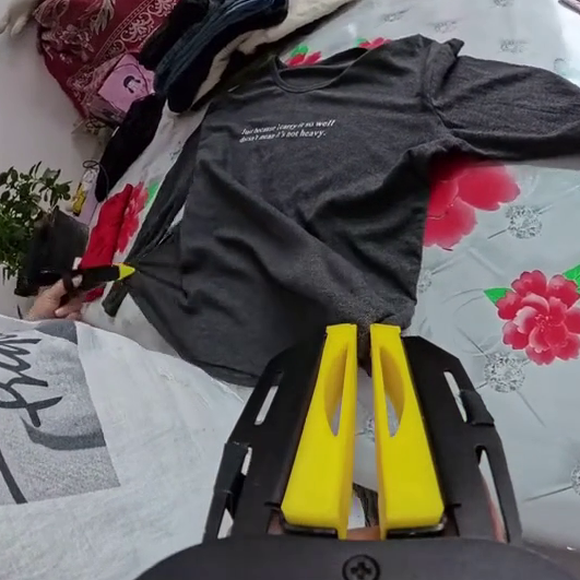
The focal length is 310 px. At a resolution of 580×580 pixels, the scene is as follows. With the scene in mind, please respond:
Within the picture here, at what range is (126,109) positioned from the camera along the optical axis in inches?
39.78

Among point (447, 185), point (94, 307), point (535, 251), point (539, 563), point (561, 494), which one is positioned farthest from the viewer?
point (94, 307)

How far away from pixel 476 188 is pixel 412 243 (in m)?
0.085

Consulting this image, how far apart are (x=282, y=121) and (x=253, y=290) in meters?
0.283

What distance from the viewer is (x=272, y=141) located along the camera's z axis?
0.462 metres

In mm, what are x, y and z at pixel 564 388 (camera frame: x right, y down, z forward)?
(210, 71, 165)

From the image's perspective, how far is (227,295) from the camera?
1.395 ft

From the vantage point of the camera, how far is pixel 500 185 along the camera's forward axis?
0.782 ft

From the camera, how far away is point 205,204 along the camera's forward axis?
0.521 meters

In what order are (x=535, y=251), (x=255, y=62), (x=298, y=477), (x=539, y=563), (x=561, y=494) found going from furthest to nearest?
(x=255, y=62) > (x=535, y=251) > (x=561, y=494) > (x=298, y=477) > (x=539, y=563)

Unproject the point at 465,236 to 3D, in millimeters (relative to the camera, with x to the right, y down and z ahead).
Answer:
(158, -54, 249)

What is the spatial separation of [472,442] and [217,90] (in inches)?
32.30

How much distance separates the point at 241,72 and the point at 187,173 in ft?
0.856

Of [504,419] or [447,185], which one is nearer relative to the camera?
[504,419]

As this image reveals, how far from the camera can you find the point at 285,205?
400mm

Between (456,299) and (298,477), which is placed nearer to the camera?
(298,477)

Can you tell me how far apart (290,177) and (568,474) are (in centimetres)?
45.0

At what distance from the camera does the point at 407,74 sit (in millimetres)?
340

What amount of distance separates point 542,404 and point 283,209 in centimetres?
36.1

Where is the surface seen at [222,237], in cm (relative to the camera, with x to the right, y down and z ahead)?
(-10.2, -7.9, 45.9)

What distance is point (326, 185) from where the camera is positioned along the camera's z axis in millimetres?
365

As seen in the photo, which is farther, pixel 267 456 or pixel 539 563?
pixel 267 456

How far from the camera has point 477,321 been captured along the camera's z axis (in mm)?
224
